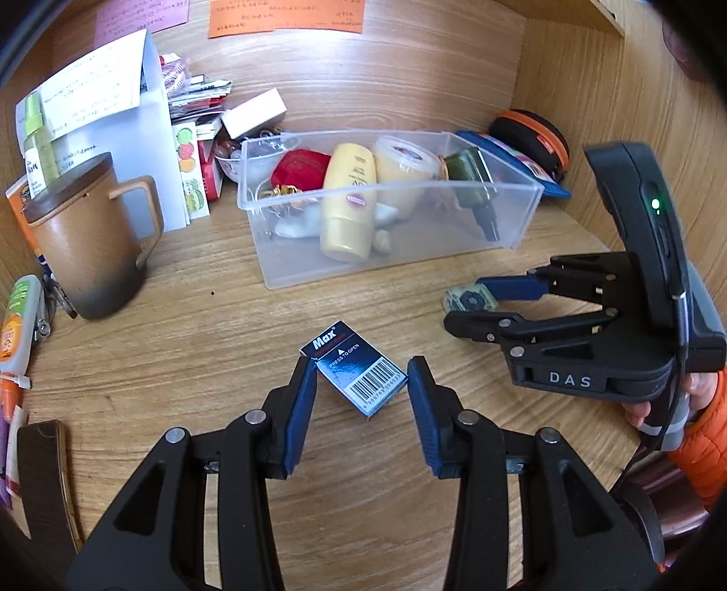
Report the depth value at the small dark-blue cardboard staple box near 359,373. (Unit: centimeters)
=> 12.1 centimeters
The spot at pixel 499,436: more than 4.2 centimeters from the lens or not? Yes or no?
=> Yes
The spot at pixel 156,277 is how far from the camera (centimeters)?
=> 19.5 centimeters
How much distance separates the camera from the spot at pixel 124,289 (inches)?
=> 6.4 inches
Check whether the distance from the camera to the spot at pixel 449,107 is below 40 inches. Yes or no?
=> Yes
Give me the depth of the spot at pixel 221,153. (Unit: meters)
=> 0.259 meters
